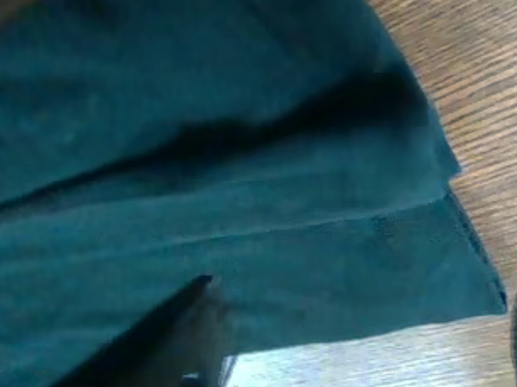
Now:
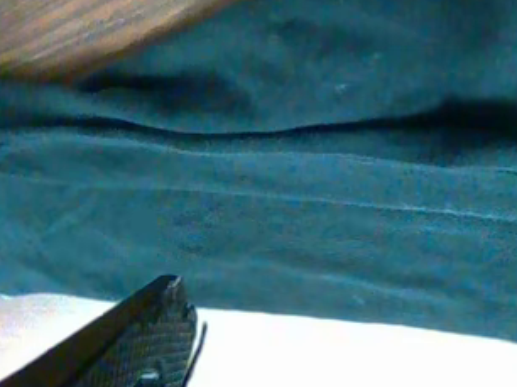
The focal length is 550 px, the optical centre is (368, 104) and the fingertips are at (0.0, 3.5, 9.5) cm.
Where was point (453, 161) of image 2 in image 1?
[194, 184]
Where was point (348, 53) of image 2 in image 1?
[63, 101]
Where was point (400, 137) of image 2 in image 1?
[141, 173]
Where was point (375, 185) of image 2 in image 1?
[141, 226]
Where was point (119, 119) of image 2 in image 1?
out of view
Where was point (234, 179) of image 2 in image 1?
[0, 257]
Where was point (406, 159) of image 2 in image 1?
[153, 194]
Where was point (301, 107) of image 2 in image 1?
[33, 167]
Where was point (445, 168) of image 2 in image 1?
[192, 193]
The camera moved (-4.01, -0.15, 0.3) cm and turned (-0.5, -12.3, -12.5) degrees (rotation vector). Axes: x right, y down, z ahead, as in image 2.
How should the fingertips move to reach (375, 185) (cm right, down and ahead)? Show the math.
Same point in image 1: (141, 226)
Lens distortion: small
Corrected for the turn = (141, 226) rotated by (0.5, 12.3, 12.5) degrees = (251, 177)
Disparity in x = 251 - 375 = -124 px
Pixels from centre = 251 - 368 = -117 px
Depth = (focal length * move right - pixels from centre * move ahead) / disparity = (550 * (-4.01) - (-117) * 0.3) / (-124) = (-2205.5 - (-35.1)) / (-124) = -2170.4 / (-124) = 17.5 cm
Right of the camera = (x - centre x) * depth / focal length = (375 - 368) * 17.5 / 550 = 0.2 cm
Down from the camera = (y - centre y) * depth / focal length = (185 - 104) * 17.5 / 550 = 2.6 cm
Offset = (right, down, depth) - fingertips = (0.2, 2.6, 17.5) - (0.0, 3.5, 9.5) = (0.2, -0.9, 8.0) cm
Between the fingers? no
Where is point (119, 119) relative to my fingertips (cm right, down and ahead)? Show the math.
Same point in image 1: out of view, so can't triangulate
Estimated depth ~ 22.6 cm
Right of the camera = (x - centre x) * depth / focal length = (119 - 368) * 22.6 / 550 = -10.2 cm
Down from the camera = (y - centre y) * depth / focal length = (119 - 104) * 22.6 / 550 = 0.6 cm
Offset = (right, down, depth) - fingertips = (-10.2, 0.6, 22.6) - (0.0, 3.5, 9.5) = (-10.2, -2.9, 13.1) cm
Between the fingers? no
